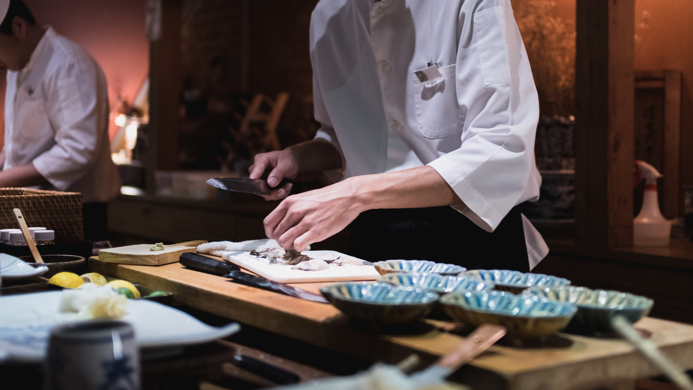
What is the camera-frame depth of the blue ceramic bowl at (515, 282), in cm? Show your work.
Opposite edges: (463, 272), (566, 285)
Actual size across the line of sight ≈ 17.8 cm
Size in the image = √((566 − 463)² + (285 − 272)²) = 104 px
Focal length ≈ 640 px
Depth = focal length × actual size / size in the image = 640 × 17.8 / 104 = 109.5 cm
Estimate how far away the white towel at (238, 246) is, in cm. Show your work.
Opposite edges: (196, 250), (278, 244)
Actual size across the line of sight ≈ 20.5 cm
Size in the image = √((278 − 196)² + (250 − 244)²) = 82 px
Depth = focal length × actual size / size in the image = 640 × 20.5 / 82 = 160.0 cm
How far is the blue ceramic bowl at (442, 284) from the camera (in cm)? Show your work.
Opposite edges: (381, 275), (491, 289)
Actual size across the line of sight ≈ 18.3 cm
Size in the image = √((491 − 381)² + (289 − 275)²) = 111 px
Depth = focal length × actual size / size in the image = 640 × 18.3 / 111 = 105.5 cm
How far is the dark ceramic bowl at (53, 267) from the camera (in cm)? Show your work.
Opposite edges: (26, 262), (85, 258)
Actual size across the line of sight ≈ 13.4 cm
Size in the image = √((85 − 26)² + (262 − 258)²) = 59 px
Depth = focal length × actual size / size in the image = 640 × 13.4 / 59 = 145.4 cm
